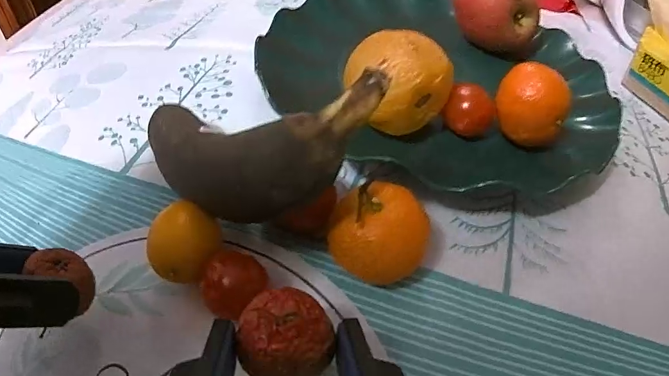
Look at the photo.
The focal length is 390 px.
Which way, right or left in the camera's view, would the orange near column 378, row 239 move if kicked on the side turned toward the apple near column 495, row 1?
Left
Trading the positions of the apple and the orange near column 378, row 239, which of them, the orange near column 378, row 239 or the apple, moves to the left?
The apple
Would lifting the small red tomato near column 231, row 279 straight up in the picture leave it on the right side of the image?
No
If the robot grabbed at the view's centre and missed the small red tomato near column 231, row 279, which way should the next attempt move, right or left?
Left
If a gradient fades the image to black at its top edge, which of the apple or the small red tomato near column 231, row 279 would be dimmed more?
The apple
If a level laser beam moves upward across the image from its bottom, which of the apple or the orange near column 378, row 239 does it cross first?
The orange
